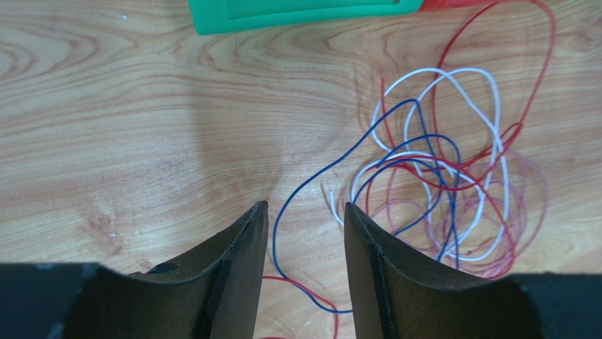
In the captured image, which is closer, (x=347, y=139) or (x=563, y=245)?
(x=347, y=139)

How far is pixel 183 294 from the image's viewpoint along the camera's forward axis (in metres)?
0.047

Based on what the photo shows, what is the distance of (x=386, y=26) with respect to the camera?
200mm

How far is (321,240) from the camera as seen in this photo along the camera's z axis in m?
0.216

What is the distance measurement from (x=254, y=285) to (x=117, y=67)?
13.7 centimetres

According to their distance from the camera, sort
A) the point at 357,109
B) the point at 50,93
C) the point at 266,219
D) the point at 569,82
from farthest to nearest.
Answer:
the point at 569,82 → the point at 357,109 → the point at 50,93 → the point at 266,219

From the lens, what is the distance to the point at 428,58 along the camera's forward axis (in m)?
0.212

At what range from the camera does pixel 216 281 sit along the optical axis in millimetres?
65

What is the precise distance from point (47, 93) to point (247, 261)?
14.6cm

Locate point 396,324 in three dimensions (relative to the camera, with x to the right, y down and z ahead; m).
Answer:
(0.019, 0.031, 0.060)

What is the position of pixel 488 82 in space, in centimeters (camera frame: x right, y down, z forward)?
(14.1, -6.6, 22.9)

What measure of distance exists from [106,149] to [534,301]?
7.60 inches

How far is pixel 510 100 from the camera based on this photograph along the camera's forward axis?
0.779 feet

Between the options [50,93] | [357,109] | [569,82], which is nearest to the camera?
[50,93]

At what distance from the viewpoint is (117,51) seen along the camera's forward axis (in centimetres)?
16.3

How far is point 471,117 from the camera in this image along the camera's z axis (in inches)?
9.06

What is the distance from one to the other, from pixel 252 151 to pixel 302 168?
34mm

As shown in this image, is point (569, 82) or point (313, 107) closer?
point (313, 107)

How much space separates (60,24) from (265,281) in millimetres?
184

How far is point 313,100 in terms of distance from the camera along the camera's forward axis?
196 mm

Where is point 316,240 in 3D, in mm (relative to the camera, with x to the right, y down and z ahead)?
(11, 49, 215)

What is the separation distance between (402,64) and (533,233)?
202mm
